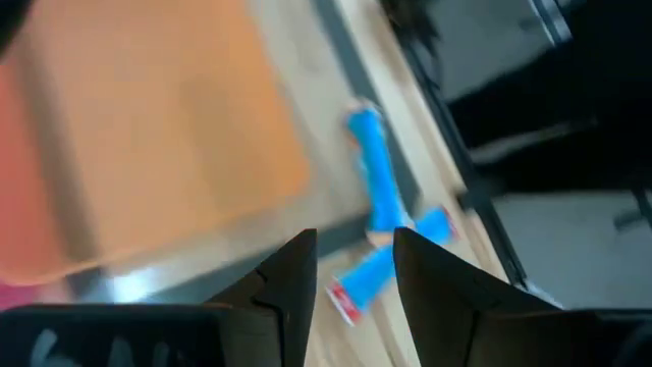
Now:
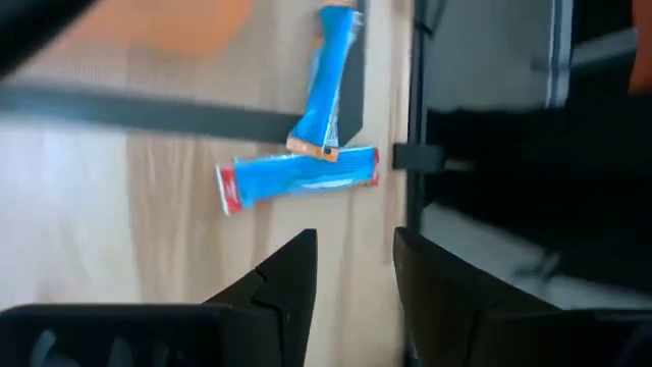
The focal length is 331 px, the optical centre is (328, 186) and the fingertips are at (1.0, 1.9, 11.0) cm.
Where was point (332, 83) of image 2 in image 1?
[384, 174]
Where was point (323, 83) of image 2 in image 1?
[377, 178]
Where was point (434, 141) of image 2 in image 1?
[485, 173]
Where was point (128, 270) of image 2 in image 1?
out of view
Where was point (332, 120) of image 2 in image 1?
[399, 204]
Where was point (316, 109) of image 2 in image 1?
[381, 202]
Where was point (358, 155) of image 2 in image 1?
[431, 219]
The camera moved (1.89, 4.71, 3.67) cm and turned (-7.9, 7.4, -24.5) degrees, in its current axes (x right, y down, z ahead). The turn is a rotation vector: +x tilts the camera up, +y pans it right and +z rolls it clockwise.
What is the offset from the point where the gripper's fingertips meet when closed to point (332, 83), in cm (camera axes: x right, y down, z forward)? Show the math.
Same point in image 1: (384, 174)
Lens distortion: small
Without the rotation = (384, 174) rotated by (7.9, -7.4, 24.5) degrees = (352, 145)
Shift in y = 145 - 83 = 62 px
Pixels from centre = 145 - 186 = -41 px
Depth = (focal length · move down - pixels from centre · move ahead) / shift = (331 · 4.71 - (-41) · 3.67) / 62 = (1559.01 - (-150.47)) / 62 = 1709.48 / 62 = 27.6 cm
Right of the camera = (x - centre x) · depth / focal length = (332 - 328) · 27.6 / 331 = 0.3 cm
Down from the camera = (y - centre y) · depth / focal length = (83 - 186) · 27.6 / 331 = -8.6 cm
Offset = (right, down, depth) - fingertips = (0.3, -8.6, 27.6) - (1.0, 1.9, 11.0) = (-0.7, -10.5, 16.6) cm
Between the fingers? no
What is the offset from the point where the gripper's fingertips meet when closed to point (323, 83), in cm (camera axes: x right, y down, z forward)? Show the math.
Same point in image 1: (377, 178)
Lens distortion: small
Without the rotation = (377, 178) rotated by (7.9, -7.4, 24.5) degrees = (344, 146)
Shift in y = 146 - 83 = 63 px
Pixels from centre = 146 - 186 = -40 px
Depth = (focal length · move down - pixels from centre · move ahead) / shift = (331 · 4.71 - (-40) · 3.67) / 63 = (1559.01 - (-146.8)) / 63 = 1705.81 / 63 = 27.1 cm
Right of the camera = (x - centre x) · depth / focal length = (323 - 328) · 27.1 / 331 = -0.4 cm
Down from the camera = (y - centre y) · depth / focal length = (83 - 186) · 27.1 / 331 = -8.4 cm
Offset = (right, down, depth) - fingertips = (-0.4, -8.4, 27.1) - (1.0, 1.9, 11.0) = (-1.4, -10.3, 16.1) cm
Between the fingers? no
